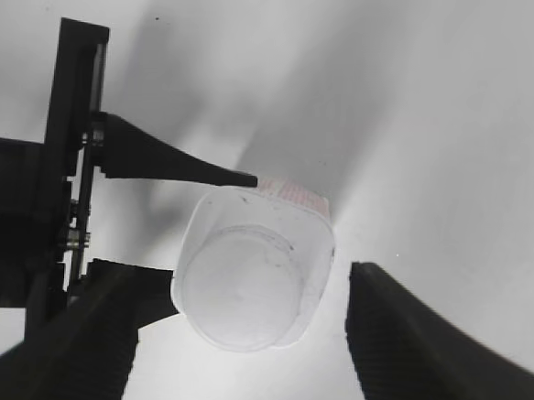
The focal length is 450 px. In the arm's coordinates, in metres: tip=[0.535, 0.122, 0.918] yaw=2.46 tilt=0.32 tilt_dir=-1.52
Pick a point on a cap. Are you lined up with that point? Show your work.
Cap: pixel (241, 288)
Where the gripper would land: (258, 266)
Error right in the image ≈ -0.005 m
Error up in the image ≈ -0.008 m
Image right, in the arm's axes = (cos(yaw), sin(yaw)) = (cos(2.46), sin(2.46)) = (-0.777, 0.630)
Image up, in the arm's axes = (-sin(yaw), cos(yaw)) = (-0.630, -0.777)
Move = error right × image right + error up × image up = -0.005 × (-0.777, 0.630) + (-0.008) × (-0.630, -0.777) = (0.009, 0.003) m
Target = tip + move = (0.535, 0.122) + (0.009, 0.003) = (0.544, 0.125) m
Length of the move = √(0.009² + 0.003²) = 0.009 m
Lined up (within 0.02 m)? 0.009 < 0.02, so yes
